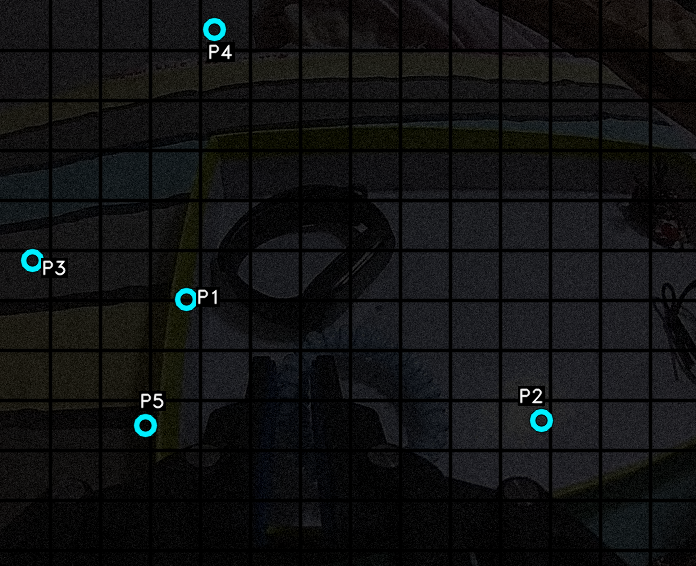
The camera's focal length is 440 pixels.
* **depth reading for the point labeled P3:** 16.5 cm.
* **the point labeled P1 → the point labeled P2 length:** 12.7 cm.
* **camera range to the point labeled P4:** 109.0 cm.
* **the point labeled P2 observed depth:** 14.0 cm.
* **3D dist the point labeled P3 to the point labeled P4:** 119.7 cm.
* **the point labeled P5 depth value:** 13.0 cm.
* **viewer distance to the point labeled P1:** 13.2 cm.
